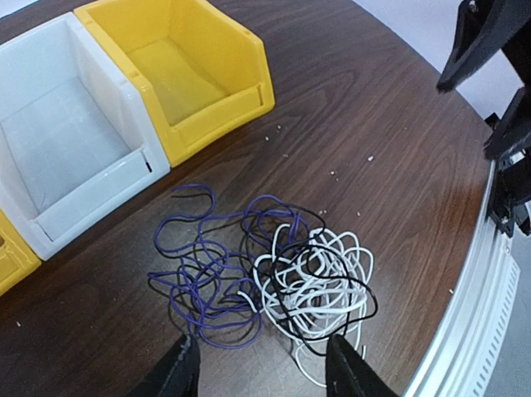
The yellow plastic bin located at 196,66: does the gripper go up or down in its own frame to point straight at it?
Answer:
up
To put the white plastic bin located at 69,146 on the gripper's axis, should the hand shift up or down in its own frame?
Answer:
up
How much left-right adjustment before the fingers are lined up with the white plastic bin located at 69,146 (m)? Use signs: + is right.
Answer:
-0.177
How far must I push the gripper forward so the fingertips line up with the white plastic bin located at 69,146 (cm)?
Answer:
16.1
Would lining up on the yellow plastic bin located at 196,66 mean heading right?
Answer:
no
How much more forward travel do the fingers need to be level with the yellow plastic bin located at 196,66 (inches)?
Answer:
10.7
